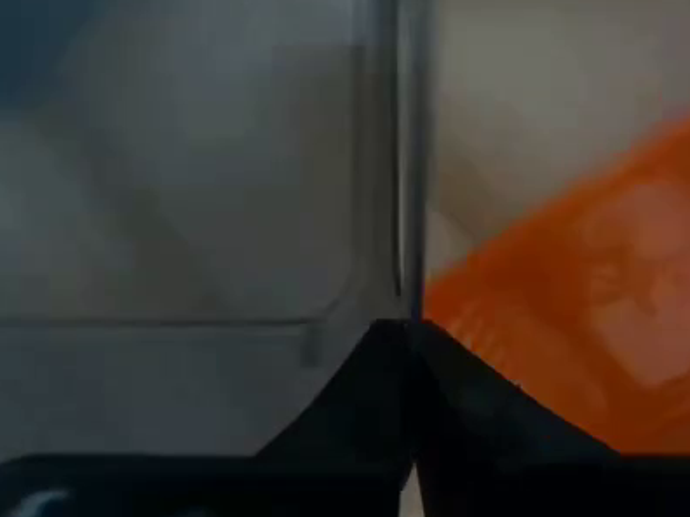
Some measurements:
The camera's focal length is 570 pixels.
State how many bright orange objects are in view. There is one bright orange object in view.
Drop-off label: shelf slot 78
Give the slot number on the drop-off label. The drop-off label says slot 78.
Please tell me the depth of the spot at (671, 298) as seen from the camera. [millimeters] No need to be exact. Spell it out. Two hundred sixteen millimetres
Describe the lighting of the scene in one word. Dim
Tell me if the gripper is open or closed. It looks closed
